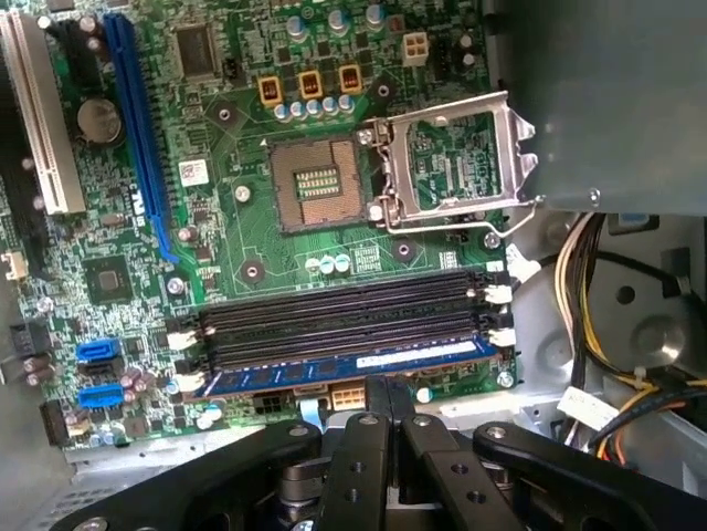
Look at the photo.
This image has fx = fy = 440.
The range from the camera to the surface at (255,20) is 196 millimeters.
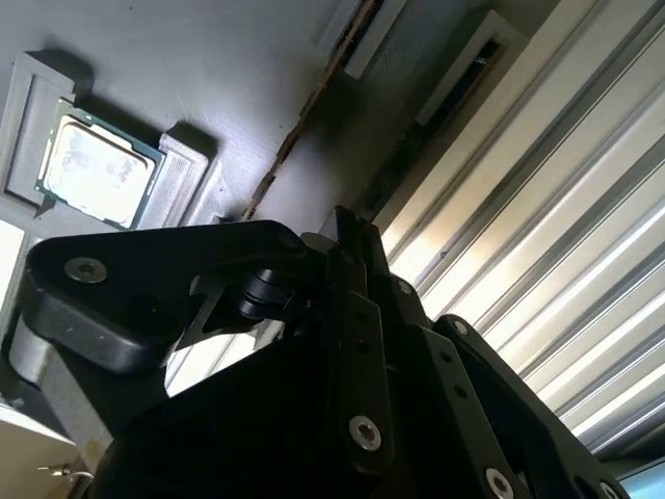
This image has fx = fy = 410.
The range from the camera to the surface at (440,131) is 152 millimeters.
